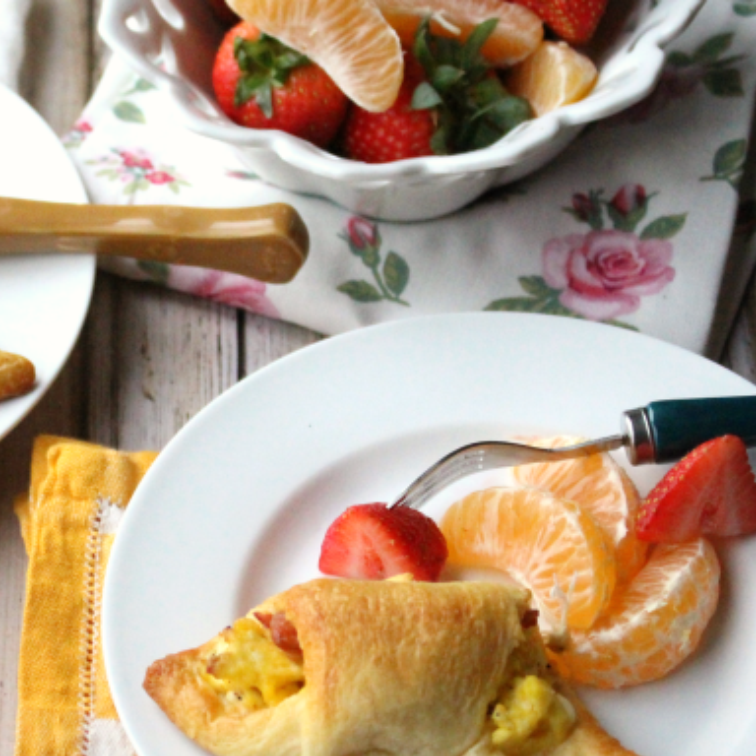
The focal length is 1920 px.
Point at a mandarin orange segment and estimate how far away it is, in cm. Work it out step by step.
Position in the image: (536, 552)
Opposite edges: (457, 501), (609, 599)
Apparent size = √((609 - 457)² + (599 - 501)²) = 181 px
Physical size ≈ 4.6 cm
Depth = focal length · physical size / apparent size = 1920 · 4.6 / 181 = 48.8 cm
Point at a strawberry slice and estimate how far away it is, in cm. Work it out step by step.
Position in the image: (705, 497)
Opposite edges: (636, 528), (753, 475)
Apparent size = √((753 - 636)² + (528 - 475)²) = 128 px
Physical size ≈ 3.3 cm
Depth = focal length · physical size / apparent size = 1920 · 3.3 / 128 = 49.5 cm
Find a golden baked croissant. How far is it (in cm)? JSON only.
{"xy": [414, 705], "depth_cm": 45.0}
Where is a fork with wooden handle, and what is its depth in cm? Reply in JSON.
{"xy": [73, 231], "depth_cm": 57.8}
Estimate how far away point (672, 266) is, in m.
0.588
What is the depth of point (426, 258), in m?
0.602
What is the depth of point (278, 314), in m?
0.595
